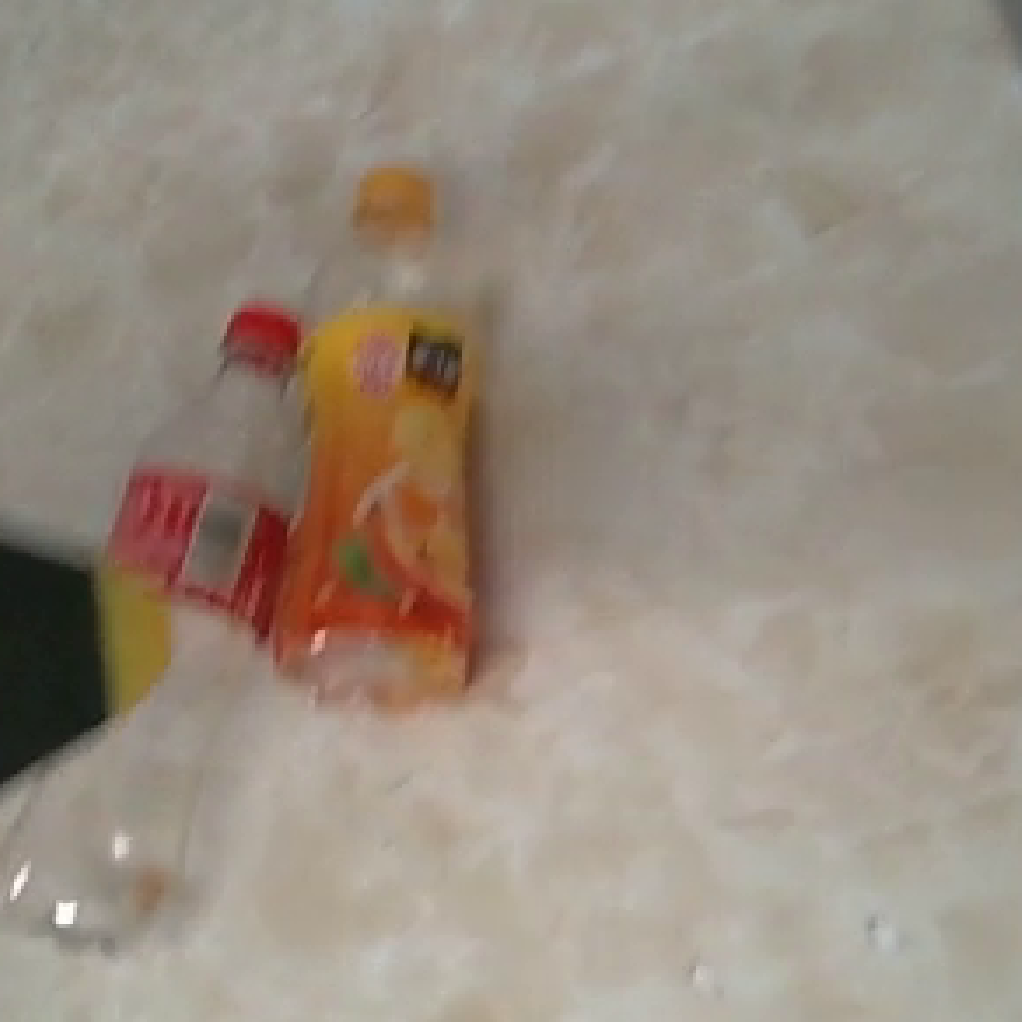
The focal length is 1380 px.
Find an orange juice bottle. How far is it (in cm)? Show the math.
Location: (379, 593)
Edges: (308, 434), (466, 436)
Apparent span = sqrt((466 - 308)**2 + (436 - 434)**2) = 158 px
Real span ~ 5.2 cm
Depth = focal length * real span / apparent span = 1380 * 5.2 / 158 = 45.4 cm
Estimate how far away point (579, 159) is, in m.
0.531
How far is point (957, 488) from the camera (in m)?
0.397
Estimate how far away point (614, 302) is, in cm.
49.3
